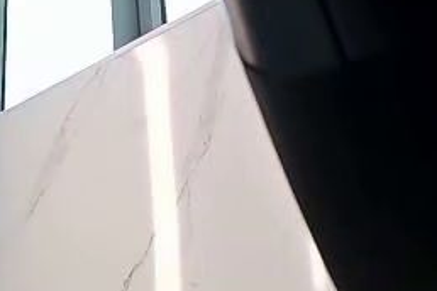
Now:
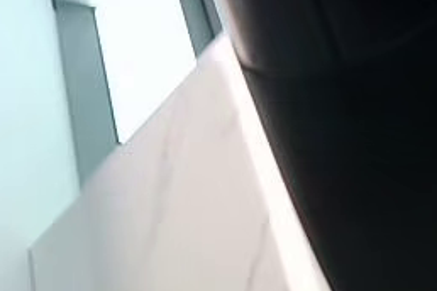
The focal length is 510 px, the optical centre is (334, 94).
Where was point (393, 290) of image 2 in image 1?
on the gripper
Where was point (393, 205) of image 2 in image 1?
on the gripper
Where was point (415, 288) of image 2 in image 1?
on the gripper
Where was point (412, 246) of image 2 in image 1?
on the gripper
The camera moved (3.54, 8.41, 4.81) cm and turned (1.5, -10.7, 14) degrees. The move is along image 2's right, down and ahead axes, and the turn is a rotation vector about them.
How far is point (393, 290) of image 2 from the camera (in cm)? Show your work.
Same point in image 1: it moves with the camera, so can't triangulate
Estimated depth ≈ 6.4 cm
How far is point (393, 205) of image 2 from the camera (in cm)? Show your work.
Same point in image 1: it moves with the camera, so can't triangulate
Estimated depth ≈ 5.8 cm
